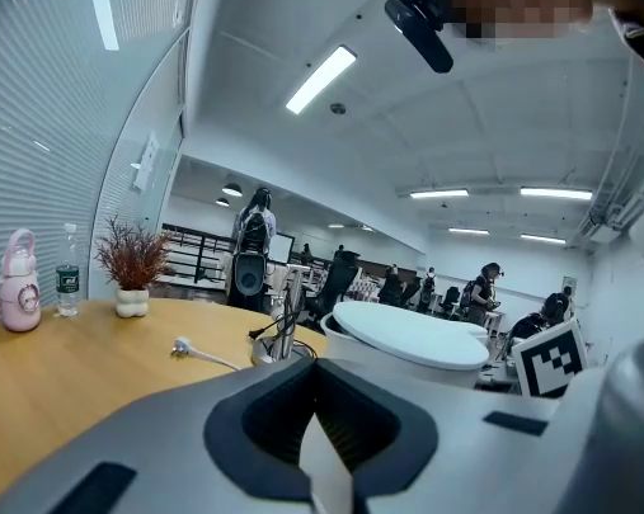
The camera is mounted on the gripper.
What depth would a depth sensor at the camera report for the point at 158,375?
About 0.25 metres
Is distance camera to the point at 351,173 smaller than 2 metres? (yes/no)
No
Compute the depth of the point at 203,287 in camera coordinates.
About 2.87 metres
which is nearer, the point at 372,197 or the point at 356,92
The point at 356,92
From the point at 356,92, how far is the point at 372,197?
About 2.76 metres
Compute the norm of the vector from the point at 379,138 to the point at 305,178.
About 1.73 metres
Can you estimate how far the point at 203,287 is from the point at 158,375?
About 3.13 metres
